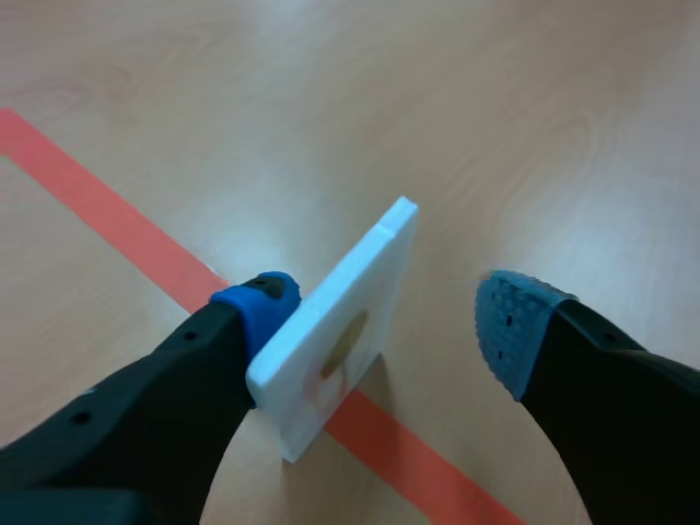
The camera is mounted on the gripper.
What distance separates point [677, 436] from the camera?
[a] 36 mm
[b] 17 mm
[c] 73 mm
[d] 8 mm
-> c
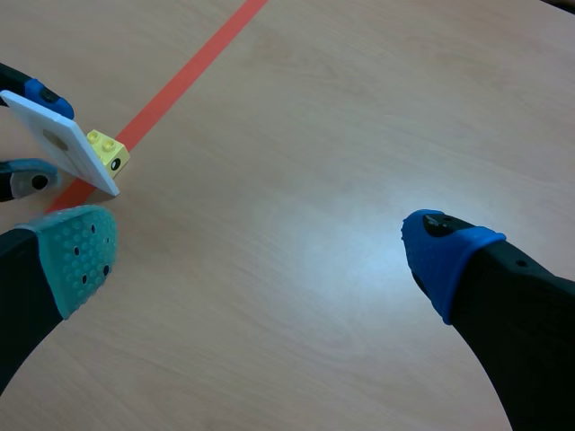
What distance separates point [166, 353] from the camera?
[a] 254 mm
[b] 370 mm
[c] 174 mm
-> a
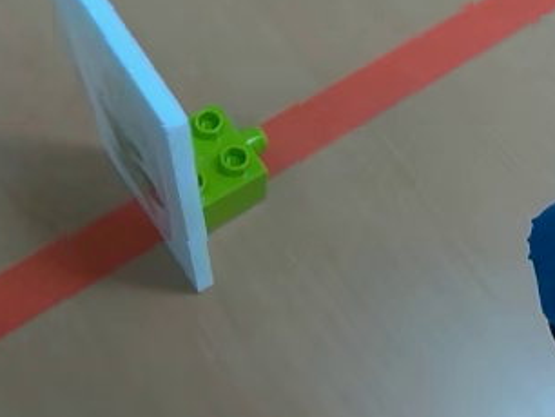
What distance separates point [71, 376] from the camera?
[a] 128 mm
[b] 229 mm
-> b
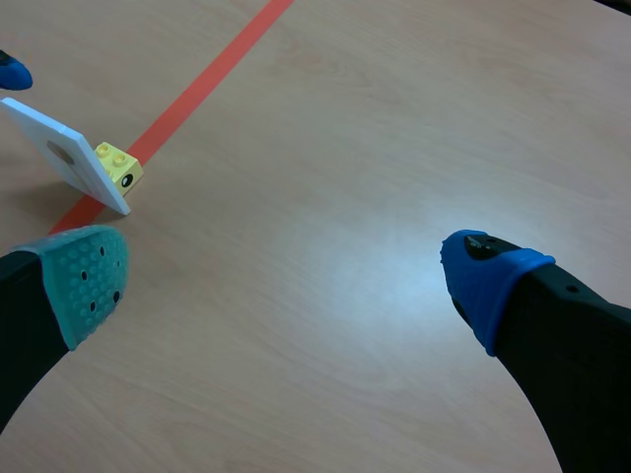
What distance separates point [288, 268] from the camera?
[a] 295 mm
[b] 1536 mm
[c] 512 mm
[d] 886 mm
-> a
